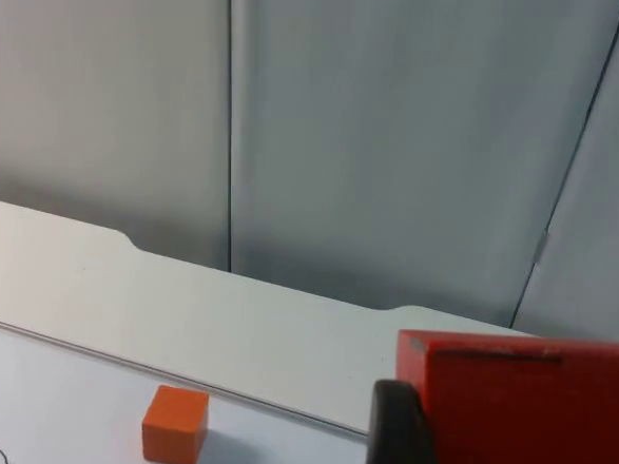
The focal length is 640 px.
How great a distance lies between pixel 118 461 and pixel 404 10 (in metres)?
0.521

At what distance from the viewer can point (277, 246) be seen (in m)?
0.889

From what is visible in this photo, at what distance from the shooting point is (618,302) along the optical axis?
77.3 centimetres

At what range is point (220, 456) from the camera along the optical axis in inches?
23.82

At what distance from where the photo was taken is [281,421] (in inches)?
25.41

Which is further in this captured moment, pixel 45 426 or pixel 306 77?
pixel 306 77

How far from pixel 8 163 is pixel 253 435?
24.07 inches

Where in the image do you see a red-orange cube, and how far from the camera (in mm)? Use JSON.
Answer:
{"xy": [171, 429], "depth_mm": 561}

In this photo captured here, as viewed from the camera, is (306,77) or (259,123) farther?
(259,123)

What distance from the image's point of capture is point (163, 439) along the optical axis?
570mm

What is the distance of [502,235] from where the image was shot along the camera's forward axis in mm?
774

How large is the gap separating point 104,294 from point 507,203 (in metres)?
0.496

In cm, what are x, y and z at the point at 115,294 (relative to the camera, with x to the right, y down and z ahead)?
(-24.1, 7.8, 79.5)

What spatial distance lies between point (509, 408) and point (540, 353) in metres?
0.010

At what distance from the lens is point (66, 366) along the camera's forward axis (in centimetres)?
68.4

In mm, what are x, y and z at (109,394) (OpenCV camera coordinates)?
(-205, 167, 656)

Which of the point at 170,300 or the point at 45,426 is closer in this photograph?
the point at 45,426

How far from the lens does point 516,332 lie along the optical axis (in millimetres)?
813
